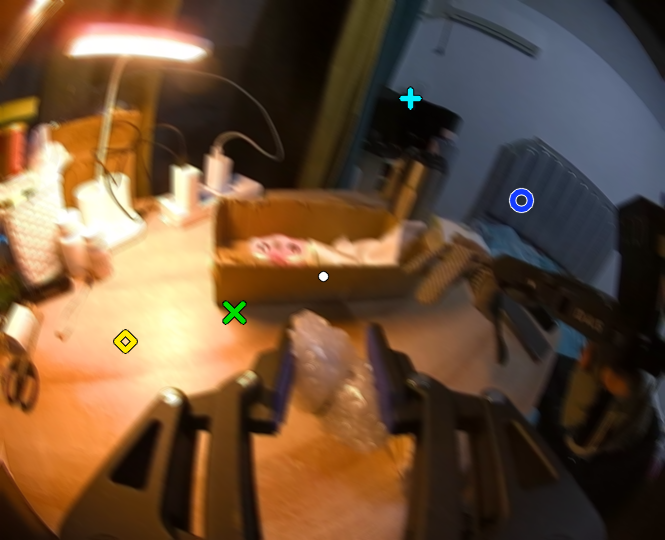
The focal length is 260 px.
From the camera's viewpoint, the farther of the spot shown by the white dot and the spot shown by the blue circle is the spot shown by the blue circle.
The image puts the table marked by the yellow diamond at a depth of 0.18 metres.
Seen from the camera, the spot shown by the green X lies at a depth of 0.25 metres.
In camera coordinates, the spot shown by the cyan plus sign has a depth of 1.53 metres.
